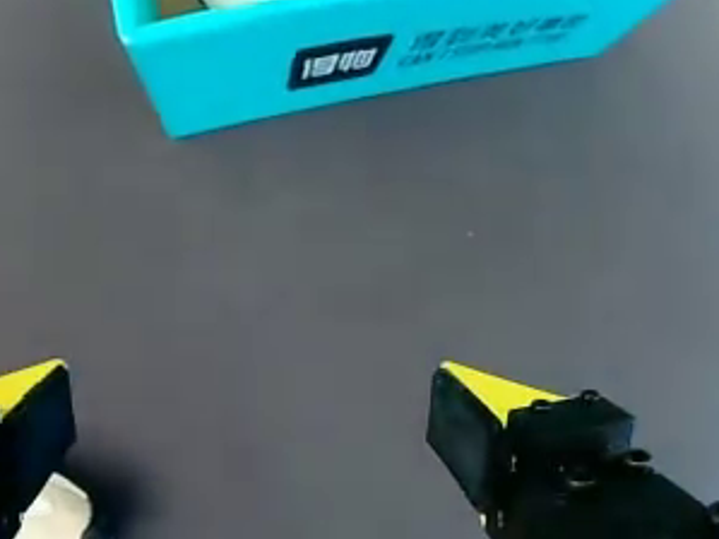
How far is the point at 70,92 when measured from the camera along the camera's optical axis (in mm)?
292

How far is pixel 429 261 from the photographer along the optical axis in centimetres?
34.5

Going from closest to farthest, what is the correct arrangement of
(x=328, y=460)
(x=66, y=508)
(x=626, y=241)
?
(x=66, y=508)
(x=328, y=460)
(x=626, y=241)

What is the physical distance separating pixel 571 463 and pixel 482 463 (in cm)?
2.2

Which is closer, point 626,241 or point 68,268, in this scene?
point 68,268

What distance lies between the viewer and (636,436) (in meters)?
0.385

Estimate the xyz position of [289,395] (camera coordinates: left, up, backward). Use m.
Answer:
(0.043, -0.083, -0.321)

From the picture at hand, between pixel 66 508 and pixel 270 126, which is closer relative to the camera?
pixel 66 508

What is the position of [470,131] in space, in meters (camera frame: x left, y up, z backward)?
(-0.083, 0.097, -0.356)

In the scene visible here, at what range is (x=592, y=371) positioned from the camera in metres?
0.374

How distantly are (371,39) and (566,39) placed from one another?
174 millimetres

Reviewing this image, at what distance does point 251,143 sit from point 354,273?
10.9 centimetres

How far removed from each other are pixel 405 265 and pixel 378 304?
0.031m

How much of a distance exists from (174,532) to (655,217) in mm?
451

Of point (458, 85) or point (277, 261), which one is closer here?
point (277, 261)

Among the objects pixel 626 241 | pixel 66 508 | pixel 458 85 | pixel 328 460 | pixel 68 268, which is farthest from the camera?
pixel 626 241

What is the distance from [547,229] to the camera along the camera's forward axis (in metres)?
0.367

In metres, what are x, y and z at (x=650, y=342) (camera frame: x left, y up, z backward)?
(-0.257, -0.072, -0.389)

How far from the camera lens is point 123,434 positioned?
29.6 centimetres

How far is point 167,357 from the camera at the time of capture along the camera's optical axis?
30.4cm

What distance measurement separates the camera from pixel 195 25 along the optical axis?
0.594 ft

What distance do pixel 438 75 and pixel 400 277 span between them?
0.140 meters

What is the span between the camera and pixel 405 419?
337mm
